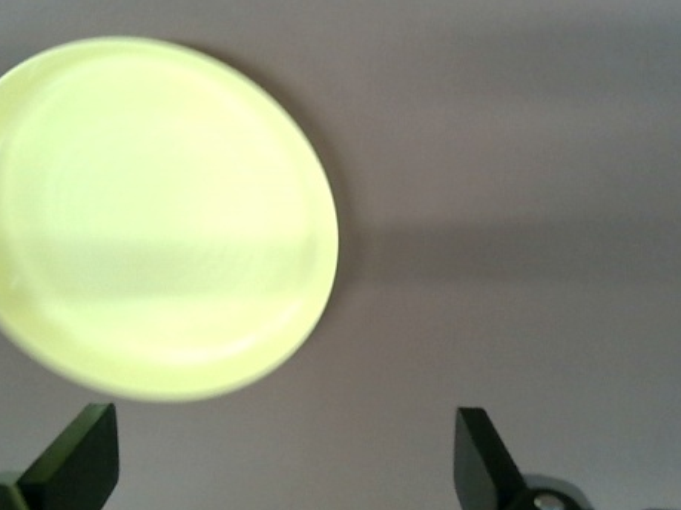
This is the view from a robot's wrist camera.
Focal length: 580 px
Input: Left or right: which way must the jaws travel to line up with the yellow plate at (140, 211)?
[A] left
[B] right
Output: [A]
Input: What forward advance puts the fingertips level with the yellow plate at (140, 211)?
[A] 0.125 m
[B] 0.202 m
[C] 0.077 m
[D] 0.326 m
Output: [A]
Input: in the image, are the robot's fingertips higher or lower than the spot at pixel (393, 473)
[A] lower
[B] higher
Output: [B]
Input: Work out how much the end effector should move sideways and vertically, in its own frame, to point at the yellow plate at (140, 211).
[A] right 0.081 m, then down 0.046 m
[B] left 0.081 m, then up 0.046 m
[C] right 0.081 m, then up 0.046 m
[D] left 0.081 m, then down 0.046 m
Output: [B]
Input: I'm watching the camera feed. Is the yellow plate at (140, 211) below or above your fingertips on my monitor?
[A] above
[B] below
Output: [A]
